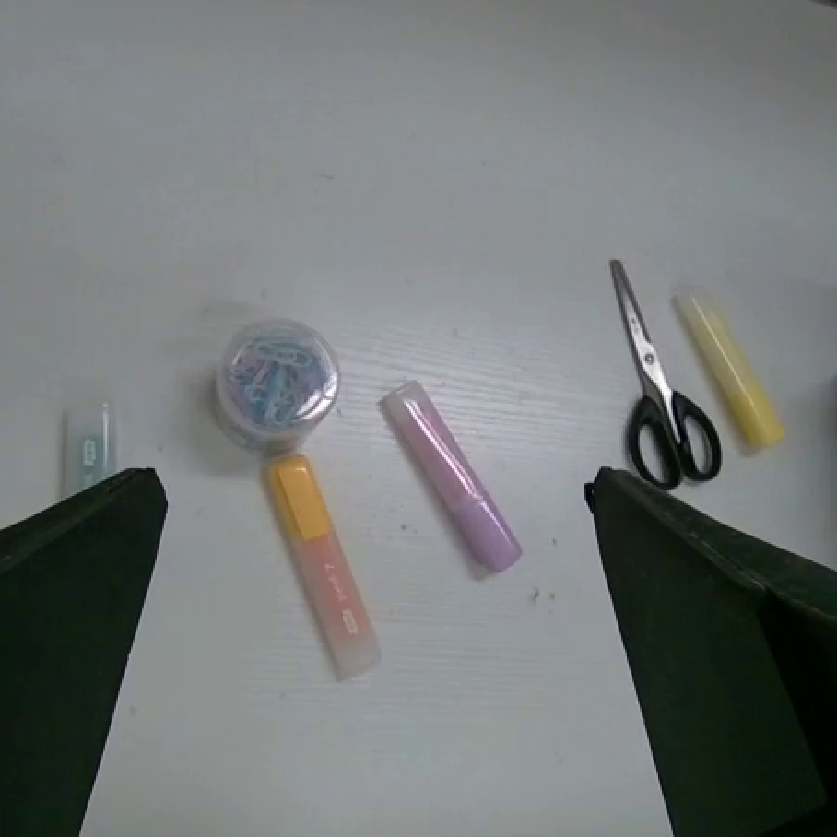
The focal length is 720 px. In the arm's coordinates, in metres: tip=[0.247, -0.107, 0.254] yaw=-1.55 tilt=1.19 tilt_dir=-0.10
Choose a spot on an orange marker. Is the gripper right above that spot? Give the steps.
Orange marker: at (329, 579)
Going straight down, the gripper lands at: (258, 565)
Error right in the picture ≈ 0.035 m
Error up in the picture ≈ -0.008 m
Picture right, in the arm's axes = (cos(yaw), sin(yaw)) = (cos(-1.55), sin(-1.55)) = (0.021, -1.000)
Picture up, in the arm's axes = (-sin(yaw), cos(yaw)) = (1.000, 0.021)
Move = error right · picture right + error up · picture up = 0.035 · (0.021, -1.000) + (-0.008) · (1.000, 0.021) = (-0.007, -0.035) m
New position = tip + move = (0.247, -0.107) + (-0.007, -0.035) = (0.240, -0.142) m
Length of the move = √((-0.007)² + (-0.035)²) = 0.036 m
Lined up (within 0.02 m)? 0.036 ≥ 0.02, so no
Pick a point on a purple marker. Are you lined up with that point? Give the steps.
Purple marker: at (493, 542)
Going straight down, the gripper lands at: (258, 565)
Error right in the picture ≈ 0.126 m
Error up in the picture ≈ 0.013 m
Picture right, in the arm's axes = (cos(yaw), sin(yaw)) = (cos(-1.55), sin(-1.55)) = (0.021, -1.000)
Picture up, in the arm's axes = (-sin(yaw), cos(yaw)) = (1.000, 0.021)
Move = error right · picture right + error up · picture up = 0.126 · (0.021, -1.000) + 0.013 · (1.000, 0.021) = (0.016, -0.126) m
New position = tip + move = (0.247, -0.107) + (0.016, -0.126) = (0.263, -0.233) m
Length of the move = √(0.016² + (-0.126)²) = 0.127 m
Lined up (within 0.02 m)? 0.127 ≥ 0.02, so no
